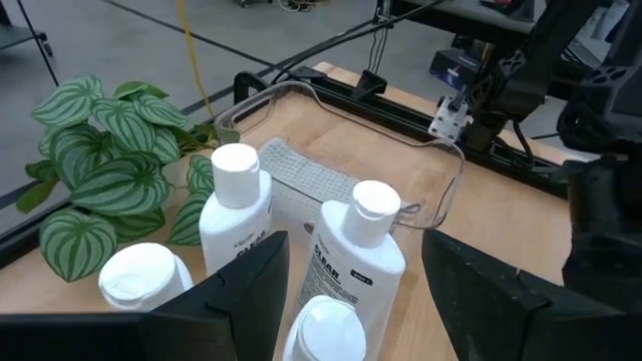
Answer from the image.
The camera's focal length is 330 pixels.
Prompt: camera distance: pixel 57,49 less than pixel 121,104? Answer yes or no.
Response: no

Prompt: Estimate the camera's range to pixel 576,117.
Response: Somewhere near 30.8 centimetres.

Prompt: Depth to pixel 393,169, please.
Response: I'd say 51.4 centimetres.

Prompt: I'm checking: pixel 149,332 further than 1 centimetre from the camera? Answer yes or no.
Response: yes

